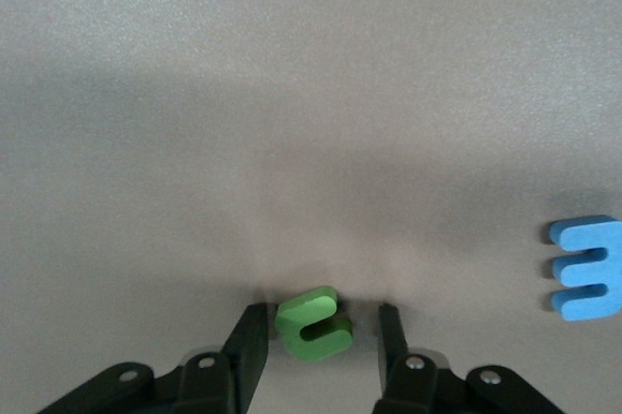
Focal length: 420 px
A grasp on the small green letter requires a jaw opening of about 0.023m.
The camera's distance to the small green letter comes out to 0.155m.
